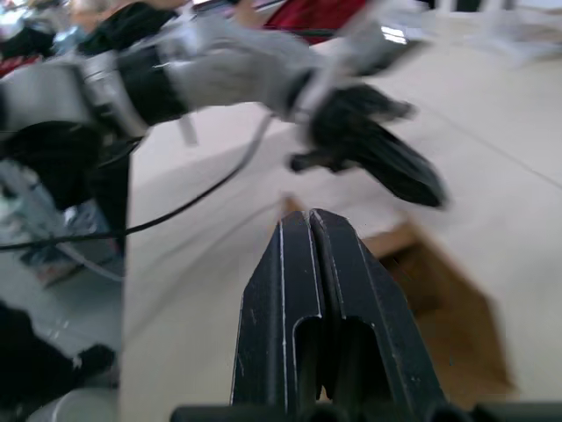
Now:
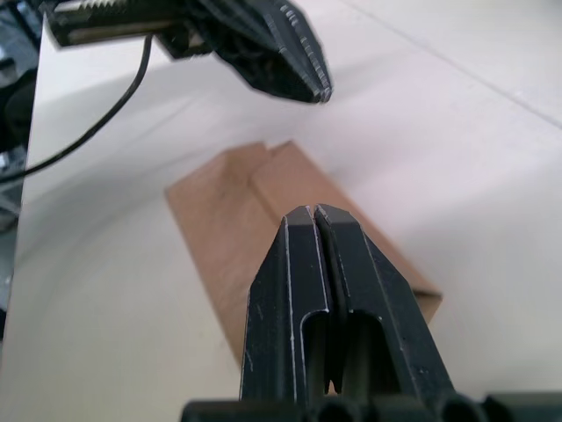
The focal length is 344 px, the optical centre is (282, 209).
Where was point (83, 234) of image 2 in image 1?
[183, 304]
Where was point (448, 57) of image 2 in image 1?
[496, 144]
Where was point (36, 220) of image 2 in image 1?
[142, 290]
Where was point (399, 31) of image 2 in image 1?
[447, 119]
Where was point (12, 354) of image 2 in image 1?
[132, 409]
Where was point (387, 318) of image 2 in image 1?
on the gripper
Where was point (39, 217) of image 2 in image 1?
[144, 287]
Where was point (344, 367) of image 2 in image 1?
on the gripper
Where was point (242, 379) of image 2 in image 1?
on the gripper
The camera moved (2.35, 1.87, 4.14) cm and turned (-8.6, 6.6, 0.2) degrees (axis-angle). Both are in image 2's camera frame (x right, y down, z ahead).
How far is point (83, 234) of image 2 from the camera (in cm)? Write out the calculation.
Same point in image 1: (183, 304)
Lens distortion: small
Corrected for the turn = (183, 304) rotated by (8.6, -6.6, -0.2) degrees = (142, 253)
Shift in x = 142 − 83 = 59 px
Pixels from centre = 142 − 282 = -140 px
Depth = (focal length × move right − pixels from centre × move ahead) ÷ shift = (344 × 2.35 − (-140) × 4.14) ÷ 59 = (808.4 − (-579.6)) ÷ 59 = 1388 ÷ 59 = 23.5 cm
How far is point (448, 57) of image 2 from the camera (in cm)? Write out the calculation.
Same point in image 1: (496, 144)
Lens distortion: small
Corrected for the turn = (496, 144) rotated by (8.6, -6.6, -0.2) degrees = (451, 94)
Shift in y = 94 − 57 = 37 px
Pixels from centre = 94 − 209 = -115 px
Depth = (focal length × move down − pixels from centre × move ahead) ÷ shift = (344 × 1.87 − (-115) × 4.14) ÷ 37 = (643.28 − (-476.1)) ÷ 37 = 1119.38 ÷ 37 = 30.3 cm
